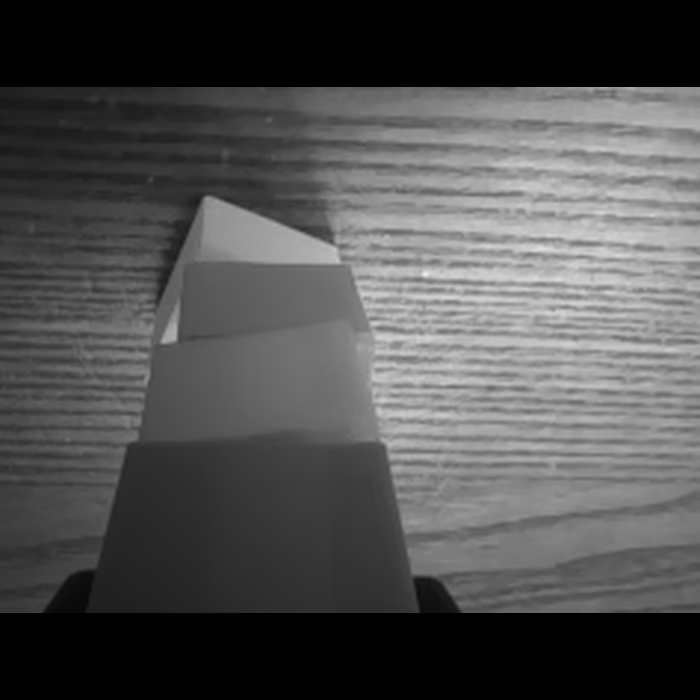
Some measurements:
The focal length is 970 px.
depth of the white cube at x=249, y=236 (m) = 0.17
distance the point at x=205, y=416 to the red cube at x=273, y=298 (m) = 0.03
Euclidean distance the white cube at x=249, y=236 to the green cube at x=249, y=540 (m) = 0.09
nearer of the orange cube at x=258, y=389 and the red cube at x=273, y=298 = orange cube
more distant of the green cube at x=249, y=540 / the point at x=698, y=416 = point at x=698, y=416
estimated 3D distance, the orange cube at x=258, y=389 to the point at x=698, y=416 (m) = 0.12
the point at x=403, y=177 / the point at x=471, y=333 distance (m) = 0.03
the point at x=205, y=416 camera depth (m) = 0.11
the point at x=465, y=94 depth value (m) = 0.17
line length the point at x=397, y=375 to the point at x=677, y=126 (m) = 0.07
